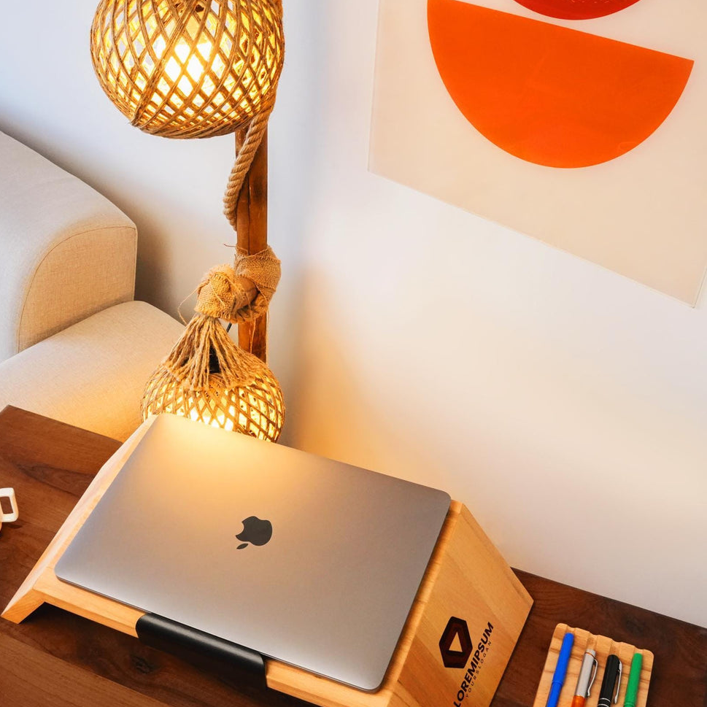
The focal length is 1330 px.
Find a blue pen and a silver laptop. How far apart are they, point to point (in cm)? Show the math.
Blue pen: pixel (553, 701), depth ≈ 115.9 cm
Silver laptop: pixel (263, 548), depth ≈ 117.1 cm
Gap in the image plane ≈ 28.6 cm
Depth gap = 117.1 - 115.9 = 1.2 cm
Straight-line distance = √(gap in the image plane² + depth gap²) = √(28.6² + 1.2²) = 28.6 cm
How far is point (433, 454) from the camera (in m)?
1.56
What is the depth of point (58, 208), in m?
1.72
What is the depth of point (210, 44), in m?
1.13
